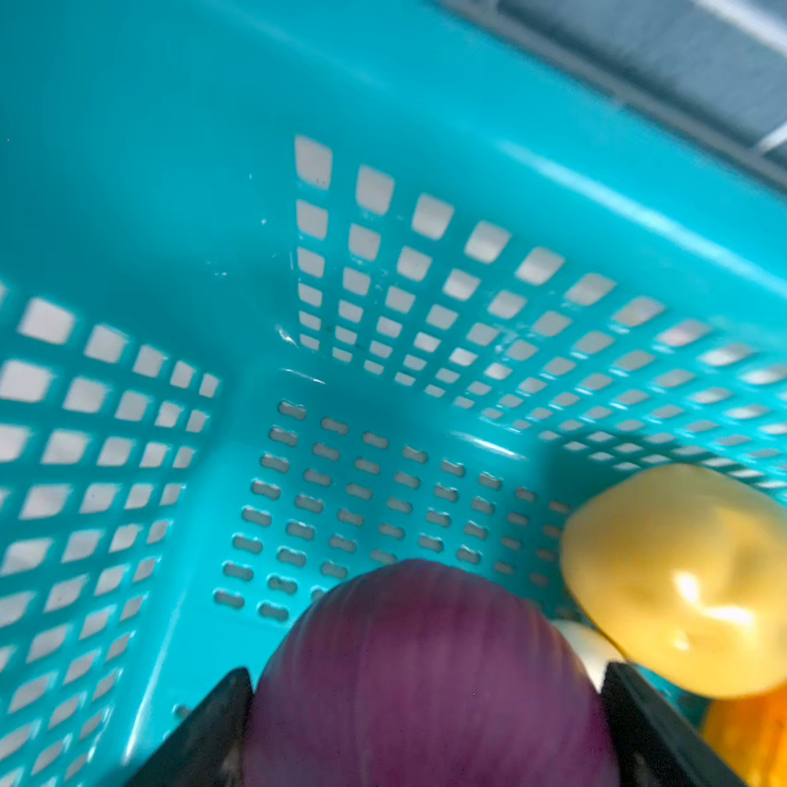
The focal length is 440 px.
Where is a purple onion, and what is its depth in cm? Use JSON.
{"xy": [428, 673], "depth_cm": 6.8}
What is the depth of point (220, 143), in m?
0.071
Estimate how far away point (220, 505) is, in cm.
14.9
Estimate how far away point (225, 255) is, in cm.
9.8
